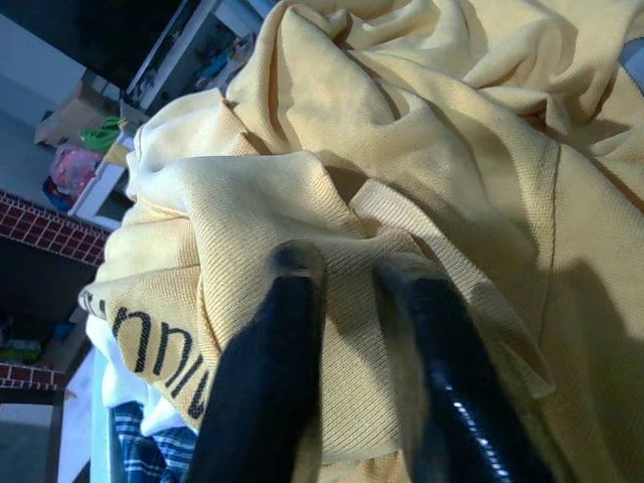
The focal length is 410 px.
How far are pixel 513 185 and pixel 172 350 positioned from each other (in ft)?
0.441

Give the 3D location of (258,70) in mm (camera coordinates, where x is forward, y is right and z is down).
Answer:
(181, -31, -76)

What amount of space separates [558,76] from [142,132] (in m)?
0.223

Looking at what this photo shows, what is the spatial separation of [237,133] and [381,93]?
6.7cm

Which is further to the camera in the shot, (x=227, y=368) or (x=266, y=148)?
(x=266, y=148)

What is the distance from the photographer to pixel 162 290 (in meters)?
0.144

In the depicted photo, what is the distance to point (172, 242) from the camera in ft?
0.500

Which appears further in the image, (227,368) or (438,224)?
(438,224)

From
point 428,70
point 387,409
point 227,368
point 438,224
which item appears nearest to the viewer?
point 227,368

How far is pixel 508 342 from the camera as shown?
0.108 meters

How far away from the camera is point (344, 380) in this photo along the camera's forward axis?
0.103 m

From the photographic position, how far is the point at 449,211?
0.136m

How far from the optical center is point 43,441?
932 millimetres

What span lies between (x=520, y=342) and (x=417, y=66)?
124 mm

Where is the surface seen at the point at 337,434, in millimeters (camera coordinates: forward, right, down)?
(101, 3, 48)

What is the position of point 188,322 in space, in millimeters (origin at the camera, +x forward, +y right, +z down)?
(139, -47, 28)

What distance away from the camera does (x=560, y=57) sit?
0.542 feet

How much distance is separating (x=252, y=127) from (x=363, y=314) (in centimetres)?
11.3

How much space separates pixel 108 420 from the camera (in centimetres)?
24.4

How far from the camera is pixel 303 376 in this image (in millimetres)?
60

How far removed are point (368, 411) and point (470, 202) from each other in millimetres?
77

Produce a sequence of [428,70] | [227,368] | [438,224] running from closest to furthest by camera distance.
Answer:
[227,368]
[438,224]
[428,70]

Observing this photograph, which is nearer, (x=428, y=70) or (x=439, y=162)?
(x=439, y=162)
